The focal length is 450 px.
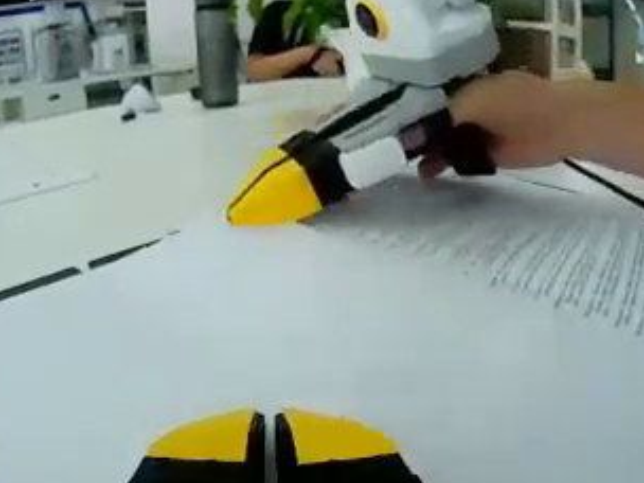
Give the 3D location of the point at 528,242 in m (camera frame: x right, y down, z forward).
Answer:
(0.113, 0.002, 0.226)

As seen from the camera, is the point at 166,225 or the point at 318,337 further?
the point at 166,225

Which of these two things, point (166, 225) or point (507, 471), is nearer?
point (507, 471)

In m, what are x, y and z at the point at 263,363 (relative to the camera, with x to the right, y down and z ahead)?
(-0.019, 0.042, 0.150)

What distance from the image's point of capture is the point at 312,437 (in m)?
0.095

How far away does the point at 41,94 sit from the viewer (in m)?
2.076

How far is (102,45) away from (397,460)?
12.250ft

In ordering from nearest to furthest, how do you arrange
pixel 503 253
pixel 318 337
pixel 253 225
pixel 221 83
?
pixel 318 337
pixel 503 253
pixel 253 225
pixel 221 83

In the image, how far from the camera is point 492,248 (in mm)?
223

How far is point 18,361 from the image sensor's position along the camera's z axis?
0.453 ft

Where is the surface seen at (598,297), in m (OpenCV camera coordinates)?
(0.124, 0.027, 0.172)

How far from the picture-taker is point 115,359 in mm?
146

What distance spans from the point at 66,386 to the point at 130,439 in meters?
0.036

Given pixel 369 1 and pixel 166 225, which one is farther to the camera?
pixel 166 225

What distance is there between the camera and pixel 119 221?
10.60 inches

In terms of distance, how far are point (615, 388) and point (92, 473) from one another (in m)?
0.164

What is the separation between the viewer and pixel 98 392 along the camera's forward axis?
12.9cm

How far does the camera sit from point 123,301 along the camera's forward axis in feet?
0.597

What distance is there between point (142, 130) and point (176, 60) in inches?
122.24

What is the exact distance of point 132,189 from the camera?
1.081ft

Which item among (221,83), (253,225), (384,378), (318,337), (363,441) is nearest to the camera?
(363,441)

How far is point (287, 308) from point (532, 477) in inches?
4.52

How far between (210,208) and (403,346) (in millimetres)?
176
